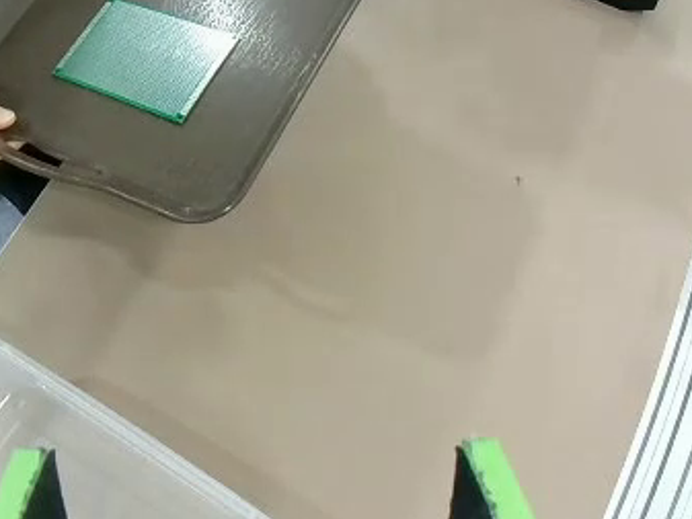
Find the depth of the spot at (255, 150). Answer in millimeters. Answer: Roughly 501 mm
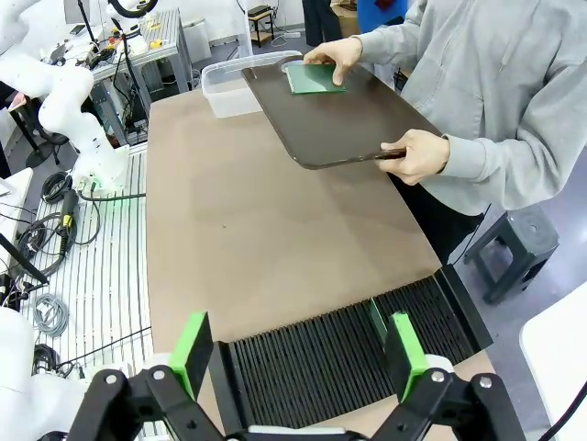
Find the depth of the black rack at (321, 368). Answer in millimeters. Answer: Roughly 515 mm
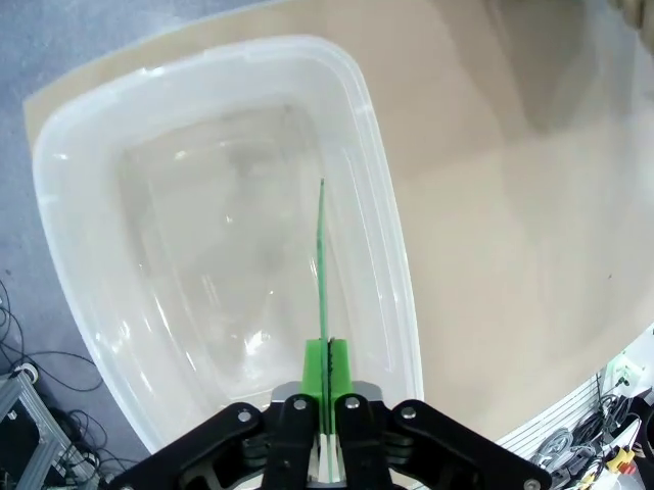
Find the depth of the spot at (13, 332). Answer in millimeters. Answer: Roughly 1020 mm
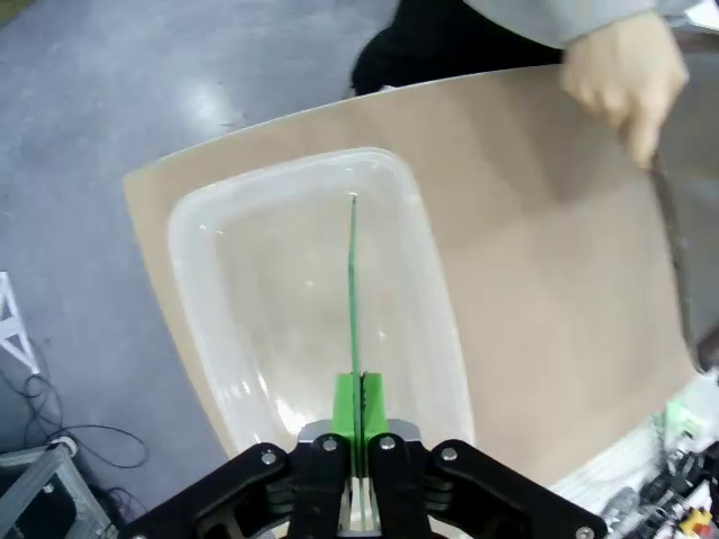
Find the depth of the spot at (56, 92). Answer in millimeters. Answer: Roughly 1014 mm
